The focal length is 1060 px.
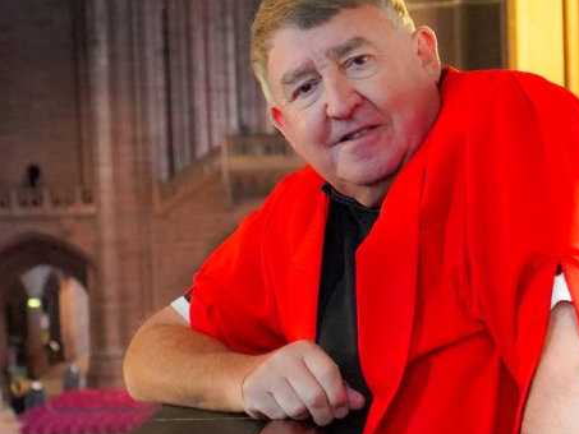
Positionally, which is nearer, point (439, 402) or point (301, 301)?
point (439, 402)

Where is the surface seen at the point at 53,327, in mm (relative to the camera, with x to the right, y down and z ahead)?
(-3797, 1782, 17276)

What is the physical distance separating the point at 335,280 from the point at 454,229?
0.88ft

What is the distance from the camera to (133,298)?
606 inches

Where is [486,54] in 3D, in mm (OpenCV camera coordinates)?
(435, -360, 2342)

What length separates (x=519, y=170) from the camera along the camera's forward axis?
37.9 inches

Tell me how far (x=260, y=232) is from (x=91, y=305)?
14.6 m

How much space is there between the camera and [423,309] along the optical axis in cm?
105

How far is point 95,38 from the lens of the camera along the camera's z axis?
1543 cm

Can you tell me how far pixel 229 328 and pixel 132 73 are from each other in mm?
14432

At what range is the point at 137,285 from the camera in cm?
1545

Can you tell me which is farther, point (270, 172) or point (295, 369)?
point (270, 172)

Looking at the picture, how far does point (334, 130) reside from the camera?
119cm

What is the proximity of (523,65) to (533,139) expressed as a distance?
117 centimetres

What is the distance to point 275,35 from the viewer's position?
119 cm

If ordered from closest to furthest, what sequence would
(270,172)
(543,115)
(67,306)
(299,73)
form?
(543,115)
(299,73)
(270,172)
(67,306)

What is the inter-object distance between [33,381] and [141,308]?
219 cm

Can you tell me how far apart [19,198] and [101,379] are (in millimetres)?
2945

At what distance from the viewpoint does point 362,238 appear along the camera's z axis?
1287 mm

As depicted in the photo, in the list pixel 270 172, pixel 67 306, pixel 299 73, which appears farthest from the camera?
pixel 67 306

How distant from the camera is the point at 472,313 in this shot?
1.01m

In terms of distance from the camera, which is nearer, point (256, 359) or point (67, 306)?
point (256, 359)

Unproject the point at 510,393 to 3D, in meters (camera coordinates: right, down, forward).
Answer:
(0.21, 0.17, 1.01)
